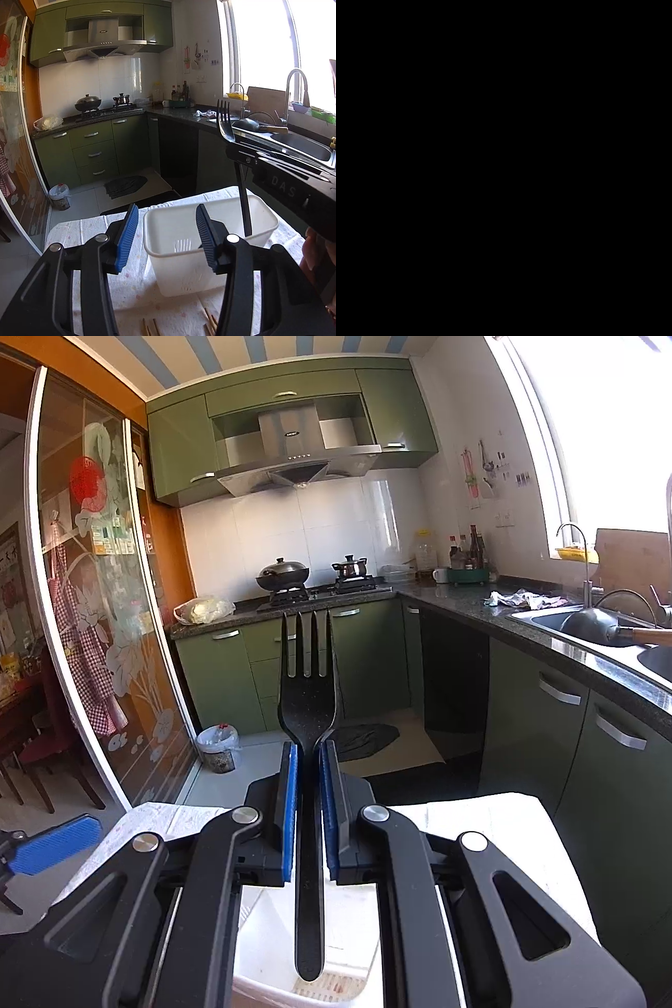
Which object has the greater depth, the black plastic fork near column 307, row 698 or the white plastic bin near column 265, row 946?
[A] the white plastic bin [B] the black plastic fork
Answer: A
Say how far the white plastic bin near column 265, row 946 is from point column 483, row 718.
[A] 4.2 m [B] 2.0 m [C] 8.9 m [D] 0.9 m
Answer: D
I want to know how far point column 135, row 549 is from the camera.
[A] 3.9 m [B] 1.3 m [C] 2.3 m
Answer: B
